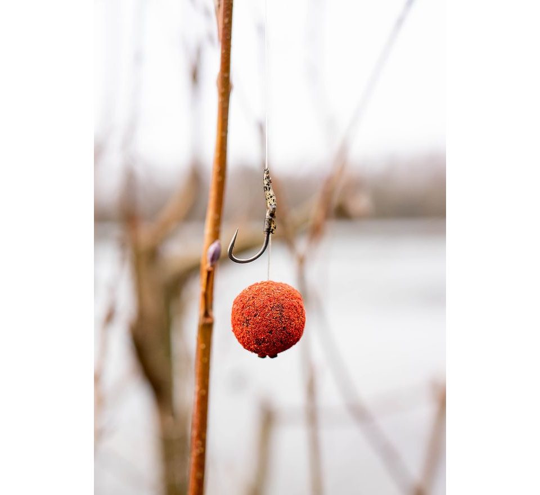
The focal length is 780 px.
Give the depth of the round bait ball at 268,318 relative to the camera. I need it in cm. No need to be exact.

19

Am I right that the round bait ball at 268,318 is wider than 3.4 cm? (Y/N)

N

